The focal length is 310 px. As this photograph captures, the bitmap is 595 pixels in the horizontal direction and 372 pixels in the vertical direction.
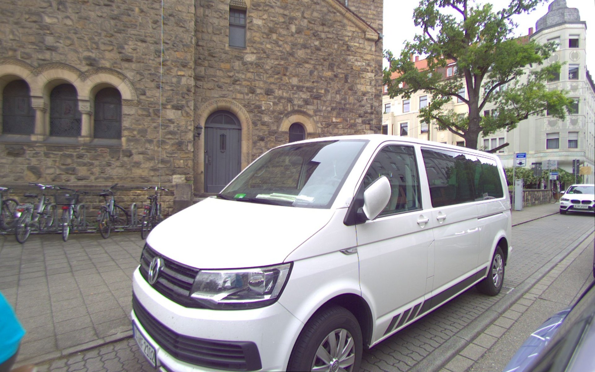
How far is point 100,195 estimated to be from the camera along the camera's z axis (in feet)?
23.3

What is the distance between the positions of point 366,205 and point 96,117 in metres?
8.48

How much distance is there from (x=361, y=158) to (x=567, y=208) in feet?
63.6

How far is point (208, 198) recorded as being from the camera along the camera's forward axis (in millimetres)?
3116

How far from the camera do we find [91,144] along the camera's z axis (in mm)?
8260

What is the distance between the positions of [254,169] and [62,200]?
5.35 meters

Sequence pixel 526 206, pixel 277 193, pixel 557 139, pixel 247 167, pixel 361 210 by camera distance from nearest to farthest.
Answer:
1. pixel 277 193
2. pixel 361 210
3. pixel 247 167
4. pixel 526 206
5. pixel 557 139

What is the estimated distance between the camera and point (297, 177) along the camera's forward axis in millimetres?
3975

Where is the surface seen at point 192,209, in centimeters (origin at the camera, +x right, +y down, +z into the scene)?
(-87, 22, 266)

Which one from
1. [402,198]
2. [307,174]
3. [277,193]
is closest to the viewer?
[277,193]

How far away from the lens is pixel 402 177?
2.95 meters

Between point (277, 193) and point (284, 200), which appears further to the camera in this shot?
point (277, 193)

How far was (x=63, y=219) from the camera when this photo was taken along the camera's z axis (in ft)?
21.8

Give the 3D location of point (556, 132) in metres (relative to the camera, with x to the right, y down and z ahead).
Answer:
(29.18, -5.34, 34.09)

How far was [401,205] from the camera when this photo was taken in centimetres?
293

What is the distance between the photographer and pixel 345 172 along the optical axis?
2249 mm

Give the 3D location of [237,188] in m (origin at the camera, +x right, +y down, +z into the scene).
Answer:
(-0.61, 0.06, 3.36)

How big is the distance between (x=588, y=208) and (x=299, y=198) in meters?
19.8

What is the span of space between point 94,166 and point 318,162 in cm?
706

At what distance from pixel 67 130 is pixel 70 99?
83 cm

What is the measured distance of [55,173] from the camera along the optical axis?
7.98m

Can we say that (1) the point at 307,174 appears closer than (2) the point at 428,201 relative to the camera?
No

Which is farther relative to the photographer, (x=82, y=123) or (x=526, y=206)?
(x=526, y=206)
